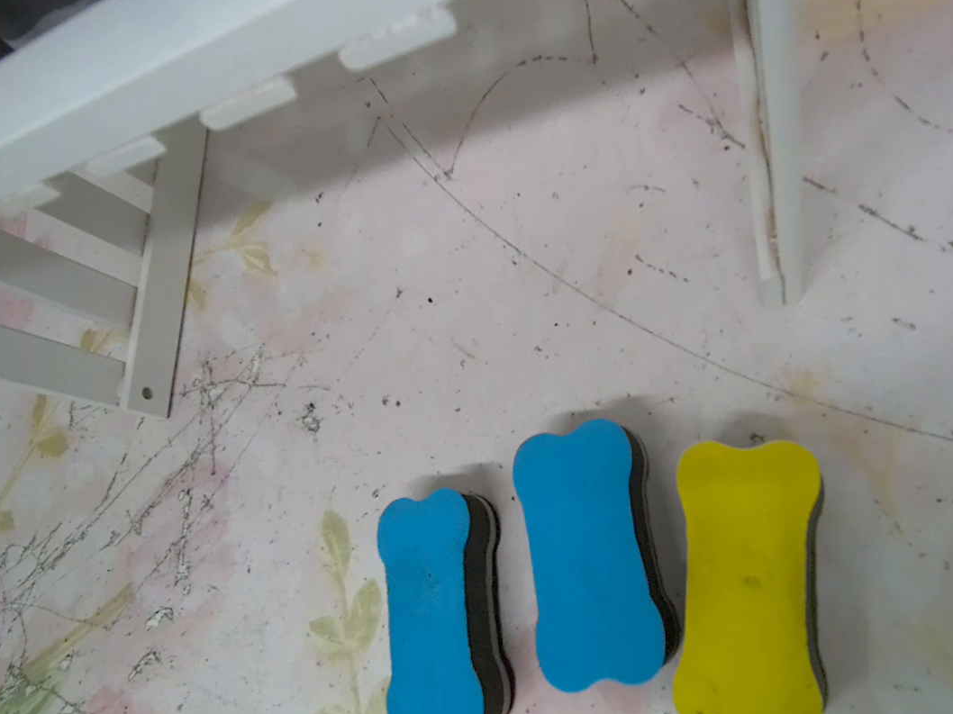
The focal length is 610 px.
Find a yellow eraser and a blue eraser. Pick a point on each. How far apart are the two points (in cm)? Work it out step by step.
Yellow eraser: at (748, 679), depth ≈ 15.2 cm
Blue eraser: at (604, 615), depth ≈ 17.1 cm
Offset across the image ≈ 3.5 cm
Depth offset = 17.1 - 15.2 = 1.9 cm
Distance = √(offset across the image² + depth offset²) = √(3.5² + 1.9²) = 4.0 cm
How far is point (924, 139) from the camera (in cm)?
18.2
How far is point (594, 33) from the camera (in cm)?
24.0
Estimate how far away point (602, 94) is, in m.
0.232
